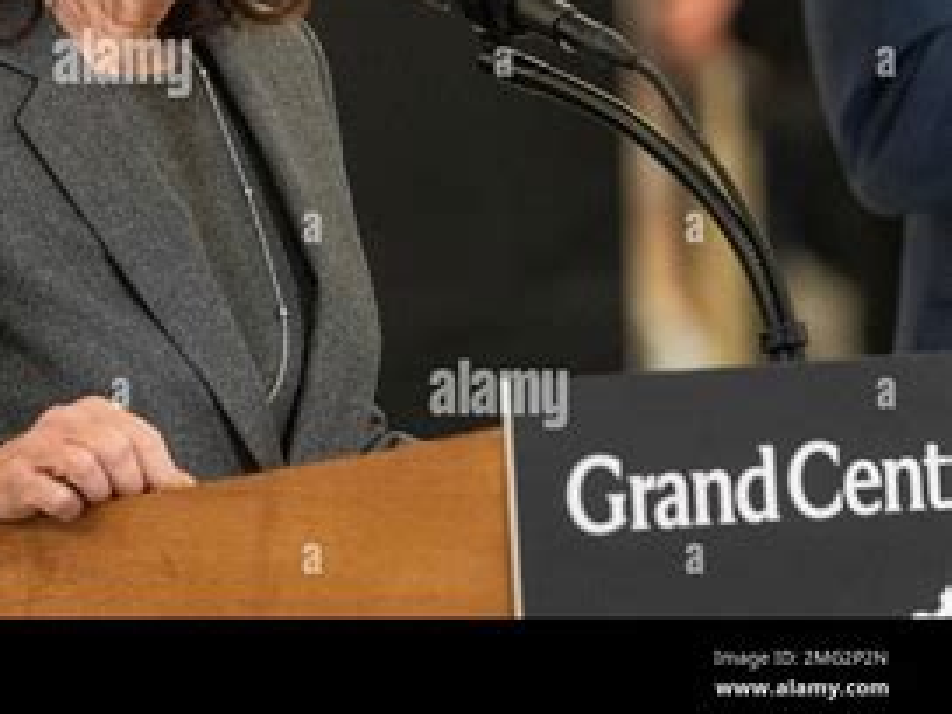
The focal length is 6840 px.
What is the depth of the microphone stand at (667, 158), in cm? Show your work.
Edges: (500, 43), (803, 356)
Physical span ≈ 26.2 cm
Span in the image = √((803 - 500)² + (356 - 43)²) = 436 px
Distance from the camera = focal length × physical span / span in the image = 6840 × 26.2 / 436 = 411.0 cm
